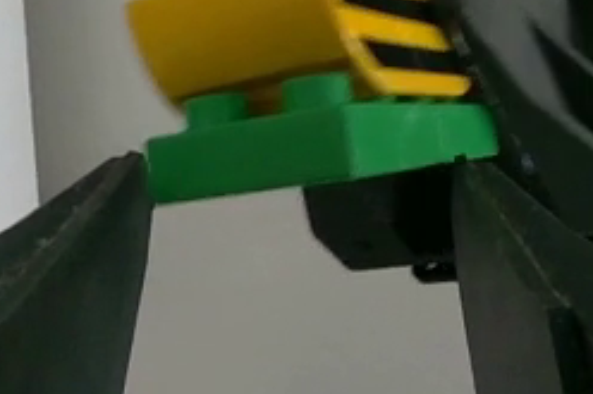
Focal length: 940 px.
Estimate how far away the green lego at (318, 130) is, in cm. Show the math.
True span ≈ 1.4 cm
Edge pixels: (312, 77), (325, 182)
Apparent span = √((325 - 312)² + (182 - 77)²) = 106 px
Depth = focal length · true span / apparent span = 940 · 1.4 / 106 = 12.4 cm
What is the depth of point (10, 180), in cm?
66.2
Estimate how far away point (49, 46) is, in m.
0.733
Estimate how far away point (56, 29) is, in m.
0.729
